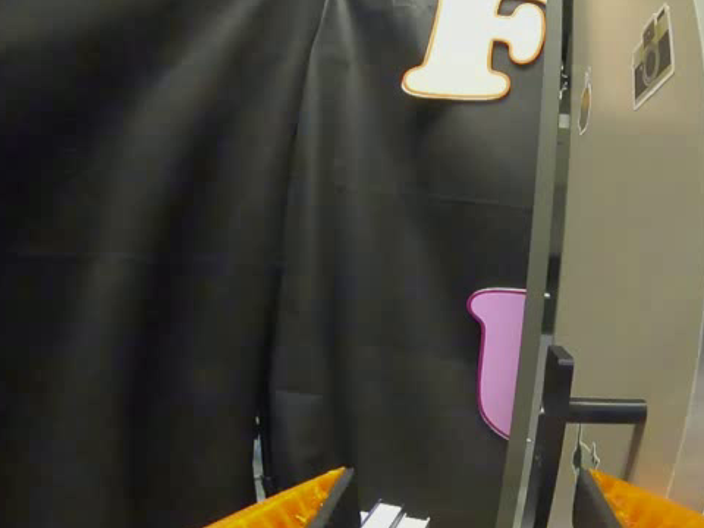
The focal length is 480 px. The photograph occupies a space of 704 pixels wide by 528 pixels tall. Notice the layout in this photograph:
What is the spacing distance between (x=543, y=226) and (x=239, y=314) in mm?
421

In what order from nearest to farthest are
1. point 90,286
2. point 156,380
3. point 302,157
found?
point 90,286 → point 156,380 → point 302,157

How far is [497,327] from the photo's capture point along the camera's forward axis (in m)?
0.651

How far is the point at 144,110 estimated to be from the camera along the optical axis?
456 mm

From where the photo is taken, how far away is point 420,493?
27.17 inches

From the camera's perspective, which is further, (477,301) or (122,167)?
(477,301)

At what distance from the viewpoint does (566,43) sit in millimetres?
325

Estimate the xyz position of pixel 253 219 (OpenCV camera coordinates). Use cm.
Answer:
(-13.5, -6.7, 62.1)

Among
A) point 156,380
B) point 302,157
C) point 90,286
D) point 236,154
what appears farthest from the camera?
point 302,157

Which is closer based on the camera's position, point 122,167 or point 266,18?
point 122,167

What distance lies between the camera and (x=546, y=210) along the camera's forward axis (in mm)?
313

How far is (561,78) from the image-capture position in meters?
0.313

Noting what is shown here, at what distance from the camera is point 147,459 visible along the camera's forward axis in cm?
46.6

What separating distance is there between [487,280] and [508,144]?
231 millimetres

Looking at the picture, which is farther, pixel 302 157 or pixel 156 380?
pixel 302 157

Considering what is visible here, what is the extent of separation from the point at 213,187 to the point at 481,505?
672mm

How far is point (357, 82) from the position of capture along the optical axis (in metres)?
0.720

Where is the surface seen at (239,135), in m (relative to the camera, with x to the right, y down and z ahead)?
(-0.156, -0.189, 0.592)

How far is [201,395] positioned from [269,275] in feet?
0.684

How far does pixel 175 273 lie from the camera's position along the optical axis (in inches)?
20.36

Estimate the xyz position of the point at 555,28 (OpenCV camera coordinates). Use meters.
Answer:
(0.156, -0.228, 0.320)

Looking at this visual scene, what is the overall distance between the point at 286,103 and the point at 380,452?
0.631m

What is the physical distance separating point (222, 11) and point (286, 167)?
0.278 m
